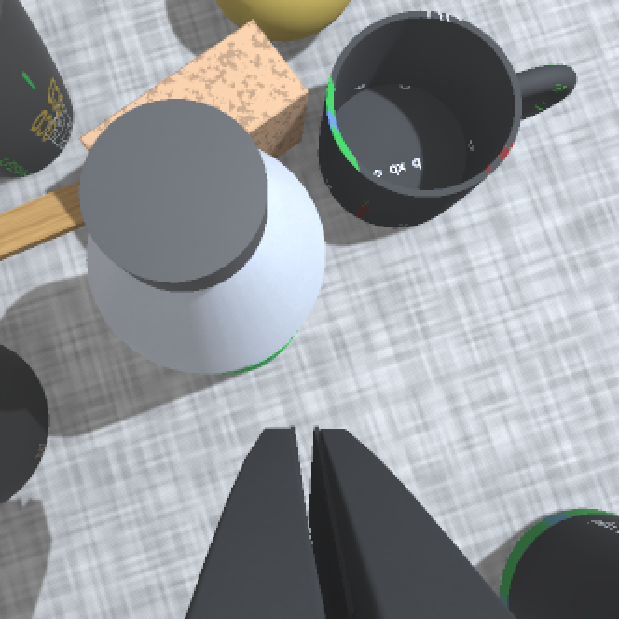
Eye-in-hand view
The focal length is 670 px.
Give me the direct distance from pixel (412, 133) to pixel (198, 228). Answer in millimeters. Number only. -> 217
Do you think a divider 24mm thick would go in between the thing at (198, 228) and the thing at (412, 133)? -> Yes.
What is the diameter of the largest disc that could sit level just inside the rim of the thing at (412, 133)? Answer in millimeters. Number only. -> 66
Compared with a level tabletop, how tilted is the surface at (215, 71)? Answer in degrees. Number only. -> 0
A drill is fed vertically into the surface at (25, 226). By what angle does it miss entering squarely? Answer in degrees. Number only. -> 0
